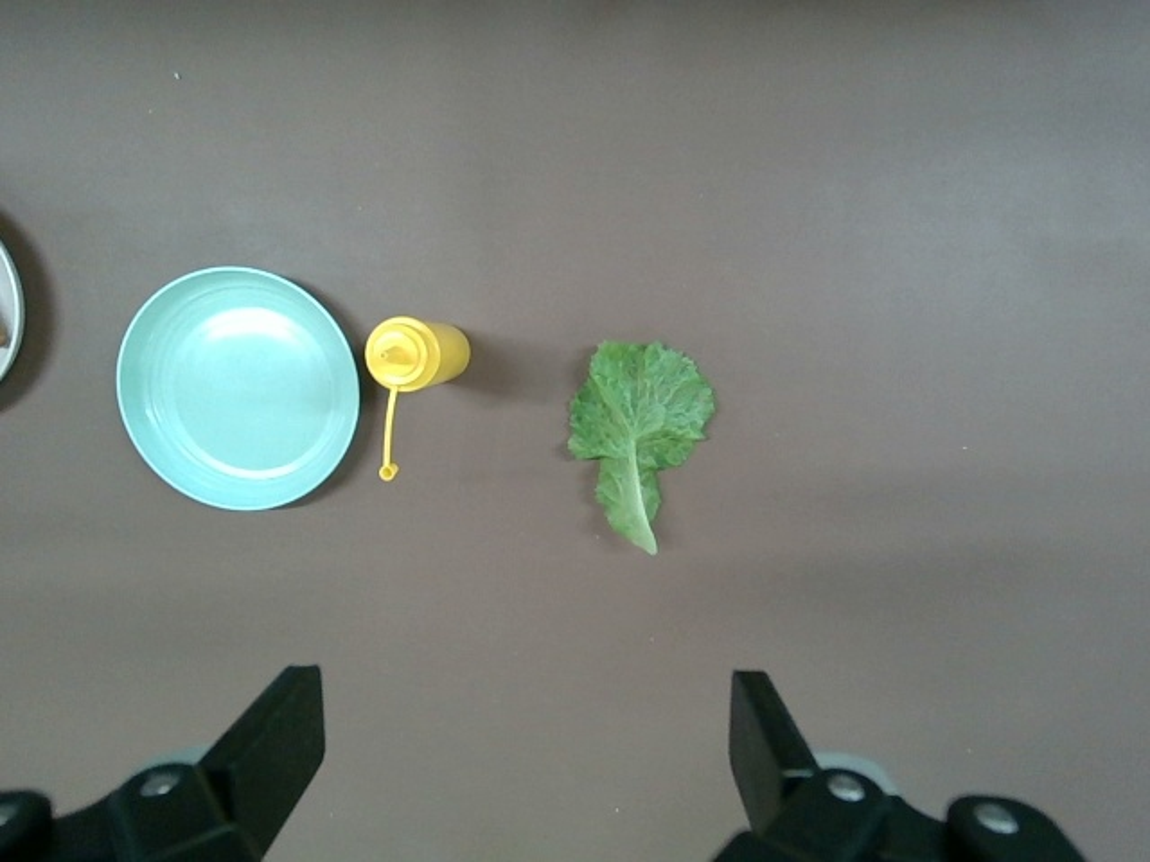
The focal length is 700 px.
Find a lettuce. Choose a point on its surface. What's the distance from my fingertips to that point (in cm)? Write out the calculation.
Where the fingertips would meet: at (533, 686), depth ≈ 16.4 cm
Lettuce: at (638, 424), depth ≈ 56.6 cm
Ahead = object depth - fingertip depth = 56.6 - 16.4 = 40.2 cm
Right of the fingertips ≈ 5.9 cm
Down from the fingertips ≈ -6.7 cm
Total distance = sqrt(ahead^2 + right^2 + down^2) = sqrt(40.2^2 + 5.9^2 + (-6.7)^2) = 41.2 cm
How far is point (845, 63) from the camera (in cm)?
54.5
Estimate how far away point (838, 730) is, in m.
0.62
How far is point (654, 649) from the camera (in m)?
0.62
